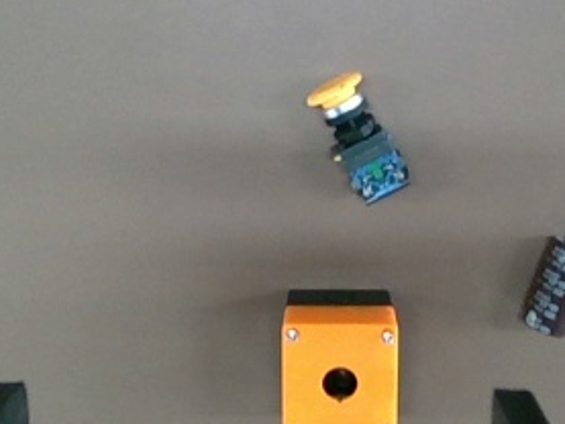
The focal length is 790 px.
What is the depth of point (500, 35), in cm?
52.0
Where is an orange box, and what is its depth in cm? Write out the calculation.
Pixel: (339, 333)
Opposite edges: (282, 365), (396, 365)
Apparent size = 396 − 282 = 114 px
Actual size ≈ 7.1 cm
Depth = focal length × actual size / apparent size = 790 × 7.1 / 114 = 49.2 cm
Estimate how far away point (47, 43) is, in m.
0.526
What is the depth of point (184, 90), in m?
0.529
